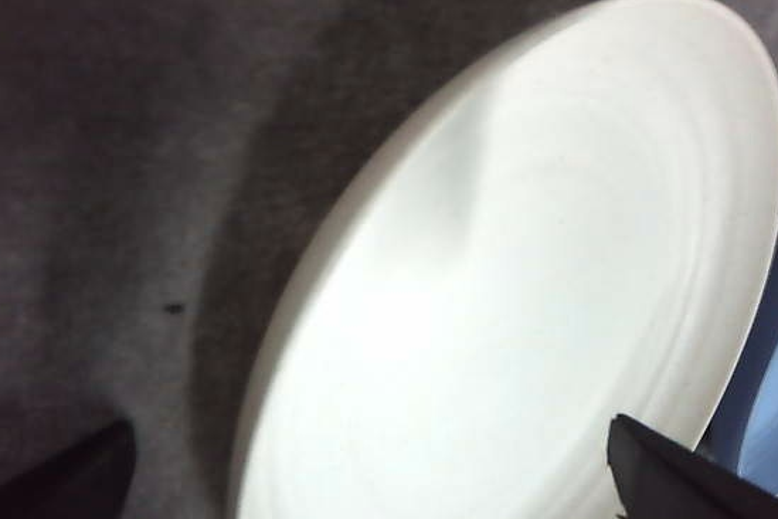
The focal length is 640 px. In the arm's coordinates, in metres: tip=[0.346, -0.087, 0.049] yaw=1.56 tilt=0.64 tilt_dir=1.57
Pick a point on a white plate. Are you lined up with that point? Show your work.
White plate: pixel (540, 265)
Where the gripper would land if lowered vertically: (315, 388)
Offset right in the image: about 0.073 m
Offset up in the image: about 0.014 m
Image right, in the arm's axes = (cos(yaw), sin(yaw)) = (cos(1.56), sin(1.56)) = (0.011, 1.000)
Image up, in the arm's axes = (-sin(yaw), cos(yaw)) = (-1.000, 0.011)
Move = offset right * image right + offset up * image up = 0.073 * (0.011, 1.000) + 0.014 * (-1.000, 0.011) = (-0.013, 0.073) m
Target = tip + move = (0.346, -0.087) + (-0.013, 0.073) = (0.333, -0.014) m
Length of the move = sqrt((-0.013)^2 + 0.073^2) = 0.074 m
Lined up (within 0.02 m)? 0.074 >= 0.02, so no
